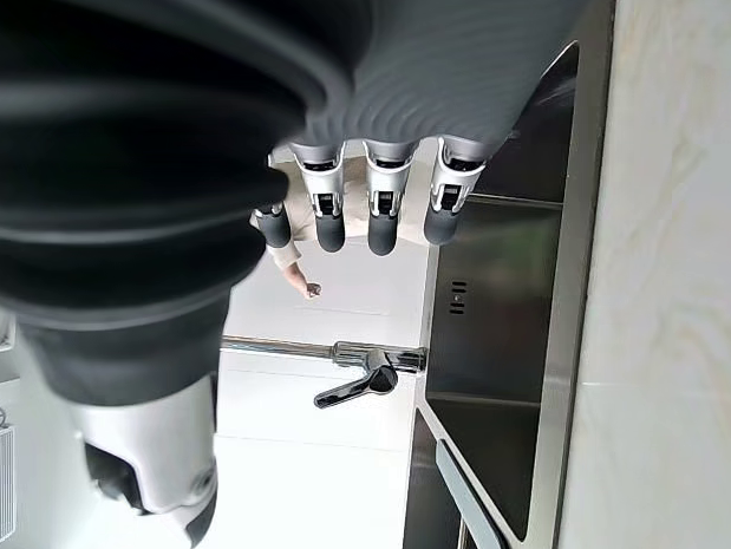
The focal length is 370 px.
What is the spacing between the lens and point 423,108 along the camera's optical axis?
8.3cm

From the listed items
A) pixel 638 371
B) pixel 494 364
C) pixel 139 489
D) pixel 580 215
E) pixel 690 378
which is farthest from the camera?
pixel 494 364

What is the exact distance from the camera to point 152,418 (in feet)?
0.191

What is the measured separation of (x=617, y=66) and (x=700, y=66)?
0.181 ft

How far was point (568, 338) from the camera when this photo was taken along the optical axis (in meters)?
0.190

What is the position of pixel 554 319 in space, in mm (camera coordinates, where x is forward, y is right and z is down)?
(208, 104, 25)

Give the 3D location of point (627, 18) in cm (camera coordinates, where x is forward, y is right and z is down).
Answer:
(17.9, 11.9, -11.7)

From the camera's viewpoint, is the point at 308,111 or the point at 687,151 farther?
the point at 687,151

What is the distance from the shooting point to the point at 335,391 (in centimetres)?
45.2

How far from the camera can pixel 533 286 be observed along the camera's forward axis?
0.475m

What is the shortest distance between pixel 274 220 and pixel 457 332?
0.360 metres

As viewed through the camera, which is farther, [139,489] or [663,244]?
[663,244]

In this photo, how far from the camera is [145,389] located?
5.5 cm

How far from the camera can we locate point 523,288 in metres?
0.476

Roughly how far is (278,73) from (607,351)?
170mm

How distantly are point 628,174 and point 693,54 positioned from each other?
4.5cm

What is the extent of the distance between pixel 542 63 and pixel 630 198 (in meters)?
0.115

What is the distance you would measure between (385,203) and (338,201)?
0.068 ft

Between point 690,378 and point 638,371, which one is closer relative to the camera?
point 690,378

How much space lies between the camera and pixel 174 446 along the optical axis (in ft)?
0.209

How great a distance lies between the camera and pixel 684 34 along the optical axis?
142 mm

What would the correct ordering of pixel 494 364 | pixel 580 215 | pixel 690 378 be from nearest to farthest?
pixel 690 378 → pixel 580 215 → pixel 494 364

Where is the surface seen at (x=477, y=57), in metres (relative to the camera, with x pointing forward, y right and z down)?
(0.071, 0.020, -0.039)
